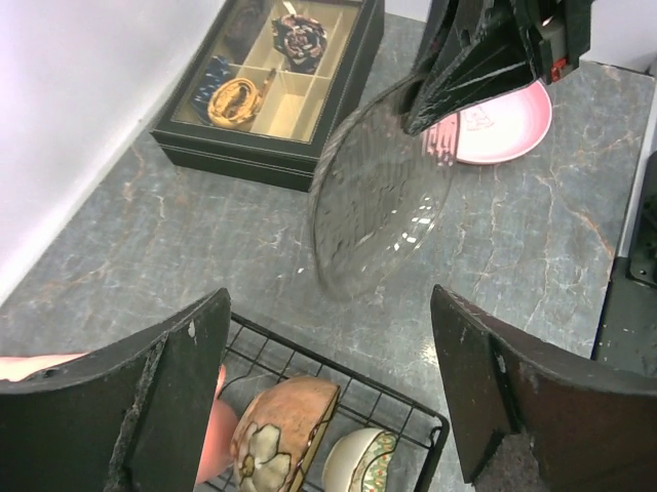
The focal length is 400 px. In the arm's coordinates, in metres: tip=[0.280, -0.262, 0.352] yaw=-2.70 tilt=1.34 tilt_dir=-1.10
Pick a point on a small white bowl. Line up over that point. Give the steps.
Small white bowl: pixel (356, 463)
Where the gripper would land: (369, 395)
Offset right in the picture ≈ -0.010 m
Offset up in the picture ≈ -0.066 m
Picture right, in the arm's axes = (cos(yaw), sin(yaw)) = (cos(-2.70), sin(-2.70)) = (-0.904, -0.427)
Picture up, in the arm's axes = (-sin(yaw), cos(yaw)) = (0.427, -0.904)
Move = offset right · picture right + offset up · picture up = -0.010 · (-0.904, -0.427) + (-0.066) · (0.427, -0.904) = (-0.019, 0.064) m
Goal = tip + move = (0.280, -0.262) + (-0.019, 0.064) = (0.261, -0.198) m
Distance to move = √((-0.019)² + 0.064²) = 0.067 m
Lined up already (within 0.02 m)? 0.067 ≥ 0.02, so no
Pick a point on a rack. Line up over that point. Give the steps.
Rack: pixel (261, 359)
Where the gripper would land: (369, 395)
Offset right in the picture ≈ -0.127 m
Offset up in the picture ≈ 0.041 m
Picture right, in the arm's axes = (cos(yaw), sin(yaw)) = (cos(-2.70), sin(-2.70)) = (-0.904, -0.427)
Picture up, in the arm's axes = (-sin(yaw), cos(yaw)) = (0.427, -0.904)
Move = offset right · picture right + offset up · picture up = -0.127 · (-0.904, -0.427) + 0.041 · (0.427, -0.904) = (0.132, 0.017) m
Goal = tip + move = (0.280, -0.262) + (0.132, 0.017) = (0.412, -0.245) m
Distance to move = √(0.132² + 0.017²) = 0.133 m
Lined up already (within 0.02 m)? 0.133 ≥ 0.02, so no
